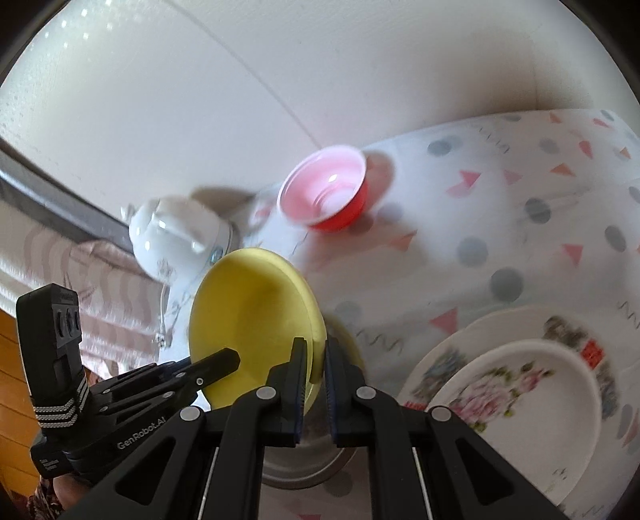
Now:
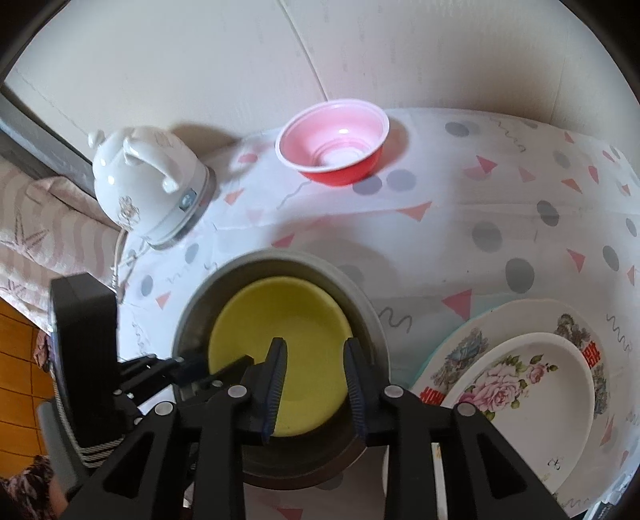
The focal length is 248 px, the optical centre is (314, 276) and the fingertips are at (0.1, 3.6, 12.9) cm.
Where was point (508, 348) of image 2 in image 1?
[491, 359]
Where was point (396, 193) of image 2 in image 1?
[385, 227]
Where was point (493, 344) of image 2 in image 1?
[472, 358]
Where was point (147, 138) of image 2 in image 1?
[171, 210]
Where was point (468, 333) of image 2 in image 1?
[443, 350]
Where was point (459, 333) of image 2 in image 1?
[435, 351]
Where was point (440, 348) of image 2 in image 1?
[418, 366]
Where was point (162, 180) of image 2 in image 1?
[190, 244]
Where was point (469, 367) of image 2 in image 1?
[448, 381]
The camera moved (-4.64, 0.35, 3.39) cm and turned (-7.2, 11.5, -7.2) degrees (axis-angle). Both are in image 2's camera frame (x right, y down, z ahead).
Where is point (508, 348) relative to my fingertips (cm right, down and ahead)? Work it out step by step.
In image 1: (491, 359)
Lens distortion: too large to triangulate
Estimated depth ≈ 11.8 cm
Right of the camera ≈ 12.4 cm
Down from the camera ≈ 4.6 cm
Offset = (right, down, depth) − fingertips = (12.4, 4.6, 11.8) − (0.1, 3.6, 12.9) = (12.3, 1.0, -1.1) cm
If I closed now, would that point be between the fingertips? no
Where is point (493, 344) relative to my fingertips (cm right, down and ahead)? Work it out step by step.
In image 1: (472, 358)
Lens distortion: too large to triangulate
Estimated depth ≈ 12.6 cm
Right of the camera ≈ 11.7 cm
Down from the camera ≈ 4.4 cm
Offset = (right, down, depth) − fingertips = (11.7, 4.4, 12.6) − (0.1, 3.6, 12.9) = (11.6, 0.8, -0.3) cm
If I closed now, would that point be between the fingertips? no
